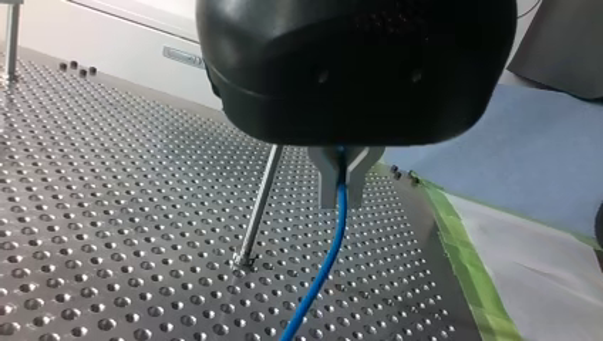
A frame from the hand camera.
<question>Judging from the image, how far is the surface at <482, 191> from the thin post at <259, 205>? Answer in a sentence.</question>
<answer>It comes to 673 millimetres.</answer>
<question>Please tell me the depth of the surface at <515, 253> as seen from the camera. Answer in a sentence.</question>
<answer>Its depth is about 549 millimetres.</answer>
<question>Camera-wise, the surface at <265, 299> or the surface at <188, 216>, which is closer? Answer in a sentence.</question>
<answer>The surface at <265, 299> is in front.</answer>
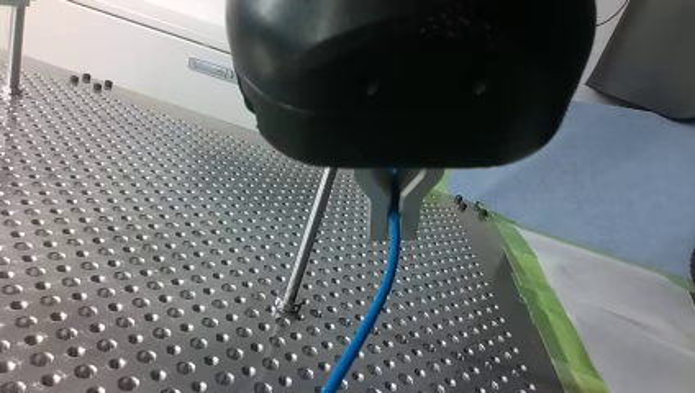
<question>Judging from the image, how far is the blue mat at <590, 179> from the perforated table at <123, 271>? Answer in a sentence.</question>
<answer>It comes to 876 millimetres.</answer>
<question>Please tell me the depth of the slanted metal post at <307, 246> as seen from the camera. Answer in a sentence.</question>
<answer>Its depth is about 309 millimetres.</answer>
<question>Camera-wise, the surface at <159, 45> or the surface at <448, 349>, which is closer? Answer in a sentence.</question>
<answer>The surface at <448, 349> is in front.</answer>
